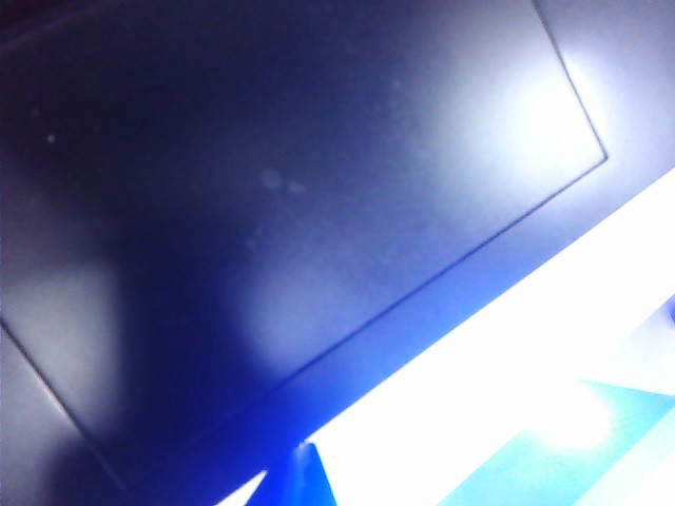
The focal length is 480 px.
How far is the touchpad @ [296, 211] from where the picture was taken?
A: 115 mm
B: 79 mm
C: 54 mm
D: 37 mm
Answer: B
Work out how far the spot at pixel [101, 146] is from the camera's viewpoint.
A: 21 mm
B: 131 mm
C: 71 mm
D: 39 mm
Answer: C
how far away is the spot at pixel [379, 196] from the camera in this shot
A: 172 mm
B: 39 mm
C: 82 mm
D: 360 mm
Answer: C
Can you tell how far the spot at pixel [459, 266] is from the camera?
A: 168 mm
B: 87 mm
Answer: B
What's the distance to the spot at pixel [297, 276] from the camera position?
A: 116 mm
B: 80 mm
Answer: B
